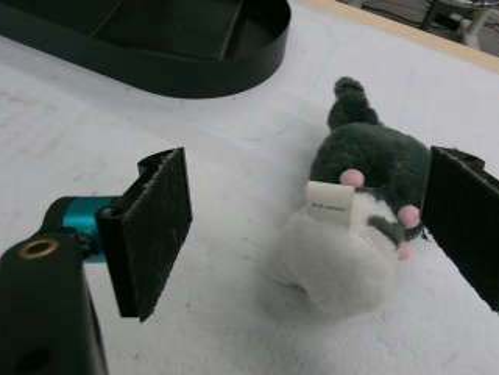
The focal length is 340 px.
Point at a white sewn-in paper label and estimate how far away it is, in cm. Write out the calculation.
Location: (328, 196)
Opposite edges: (306, 201), (351, 207)
Size in pixels = sqrt((351 - 306)**2 + (207 - 201)**2) = 45 px
True size ~ 1.7 cm
Depth = focal length * true size / size in pixels = 340 * 1.7 / 45 = 12.8 cm
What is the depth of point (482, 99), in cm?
29.3
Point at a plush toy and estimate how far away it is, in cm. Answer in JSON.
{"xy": [332, 260], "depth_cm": 12.8}
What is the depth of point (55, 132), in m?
0.202
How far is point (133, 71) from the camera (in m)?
0.226
